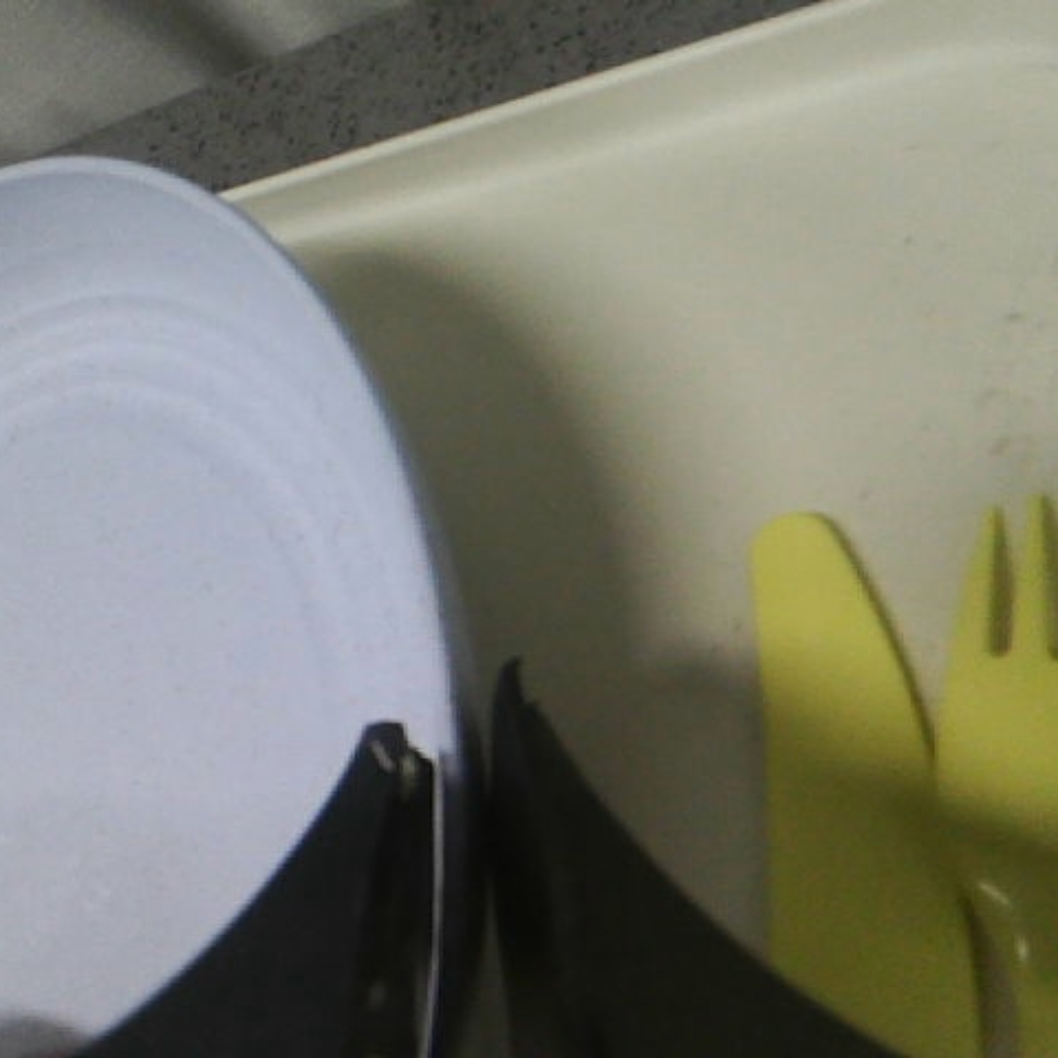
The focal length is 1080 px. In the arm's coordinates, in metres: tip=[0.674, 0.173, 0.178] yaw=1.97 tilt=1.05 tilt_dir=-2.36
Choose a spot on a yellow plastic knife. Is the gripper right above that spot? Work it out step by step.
Yellow plastic knife: pixel (838, 748)
Going straight down, the gripper lands at: (616, 873)
Gap right in the image ≈ 0.031 m
Gap up in the image ≈ 0.010 m
Image right, in the arm's axes = (cos(yaw), sin(yaw)) = (cos(1.97), sin(1.97)) = (-0.389, 0.921)
Image up, in the arm's axes = (-sin(yaw), cos(yaw)) = (-0.921, -0.389)
Move = gap right × image right + gap up × image up = 0.031 × (-0.389, 0.921) + 0.010 × (-0.921, -0.389) = (-0.021, 0.025) m
New position = tip + move = (0.674, 0.173) + (-0.021, 0.025) = (0.653, 0.198) m
Distance to move = √((-0.021)² + 0.025²) = 0.033 m
Lined up (within 0.02 m)? 0.033 ≥ 0.02, so no
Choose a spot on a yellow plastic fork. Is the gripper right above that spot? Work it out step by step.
Yellow plastic fork: pixel (1052, 728)
Going straight down, the gripper lands at: (616, 873)
Gap right in the image ≈ 0.054 m
Gap up in the image ≈ 0.007 m
Image right, in the arm's axes = (cos(yaw), sin(yaw)) = (cos(1.97), sin(1.97)) = (-0.389, 0.921)
Image up, in the arm's axes = (-sin(yaw), cos(yaw)) = (-0.921, -0.389)
Move = gap right × image right + gap up × image up = 0.054 × (-0.389, 0.921) + 0.007 × (-0.921, -0.389) = (-0.027, 0.047) m
New position = tip + move = (0.674, 0.173) + (-0.027, 0.047) = (0.647, 0.220) m
Distance to move = √((-0.027)² + 0.047²) = 0.054 m
Lined up (within 0.02 m)? 0.054 ≥ 0.02, so no
